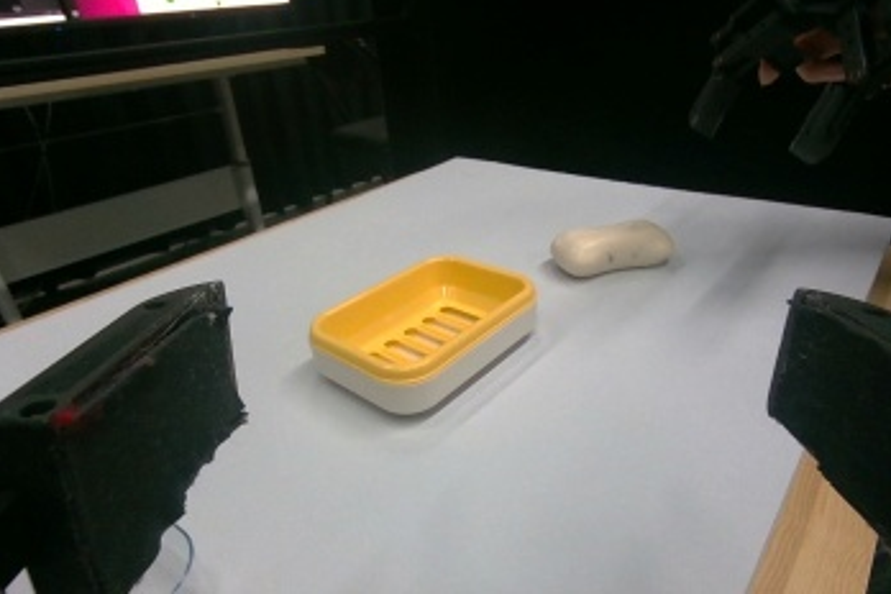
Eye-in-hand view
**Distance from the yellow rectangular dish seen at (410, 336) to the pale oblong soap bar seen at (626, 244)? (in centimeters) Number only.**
18.6

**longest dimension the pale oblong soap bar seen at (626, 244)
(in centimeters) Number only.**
9.3

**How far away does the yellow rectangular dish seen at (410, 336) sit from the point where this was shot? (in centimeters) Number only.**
35.9

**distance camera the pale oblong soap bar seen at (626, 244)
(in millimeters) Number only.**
428

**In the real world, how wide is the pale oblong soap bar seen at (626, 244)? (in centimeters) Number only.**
3.4

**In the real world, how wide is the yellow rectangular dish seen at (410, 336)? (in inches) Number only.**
5.4

